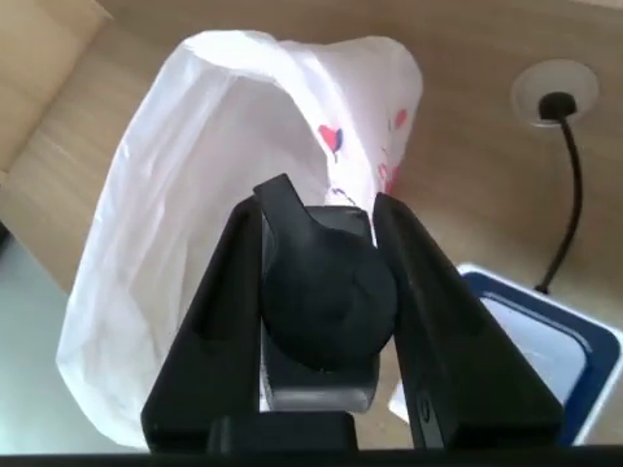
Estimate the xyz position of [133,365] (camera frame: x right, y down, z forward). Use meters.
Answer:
(-0.151, 0.112, 0.348)

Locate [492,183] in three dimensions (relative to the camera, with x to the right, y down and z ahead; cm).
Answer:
(14.2, -4.0, 34.5)

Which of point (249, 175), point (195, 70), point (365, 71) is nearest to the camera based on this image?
point (365, 71)

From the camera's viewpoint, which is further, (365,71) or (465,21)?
(465,21)

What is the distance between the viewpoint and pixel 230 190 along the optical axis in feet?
1.378

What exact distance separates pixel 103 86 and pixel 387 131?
1.536ft

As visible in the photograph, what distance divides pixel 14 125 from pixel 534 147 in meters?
0.660

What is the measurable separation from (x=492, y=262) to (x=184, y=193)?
0.269 m

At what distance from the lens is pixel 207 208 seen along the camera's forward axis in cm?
41.8

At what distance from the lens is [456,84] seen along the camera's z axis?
15.14 inches

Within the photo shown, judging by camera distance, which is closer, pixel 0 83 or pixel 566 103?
pixel 566 103

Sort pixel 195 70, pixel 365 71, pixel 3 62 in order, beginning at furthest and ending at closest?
pixel 3 62 > pixel 195 70 > pixel 365 71

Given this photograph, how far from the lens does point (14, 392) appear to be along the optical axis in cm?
138.7

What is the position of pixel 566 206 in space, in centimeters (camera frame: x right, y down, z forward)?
(18.4, -1.9, 32.0)

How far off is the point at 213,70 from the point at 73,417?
134.1cm

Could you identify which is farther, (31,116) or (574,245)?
(31,116)

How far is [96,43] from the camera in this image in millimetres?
611

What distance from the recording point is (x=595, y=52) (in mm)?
350

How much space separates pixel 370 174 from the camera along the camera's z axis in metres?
0.290

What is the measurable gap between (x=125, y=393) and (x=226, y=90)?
0.271m

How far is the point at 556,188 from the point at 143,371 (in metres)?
0.361

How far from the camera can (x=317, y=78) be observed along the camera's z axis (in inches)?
11.04

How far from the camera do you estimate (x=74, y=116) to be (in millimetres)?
583
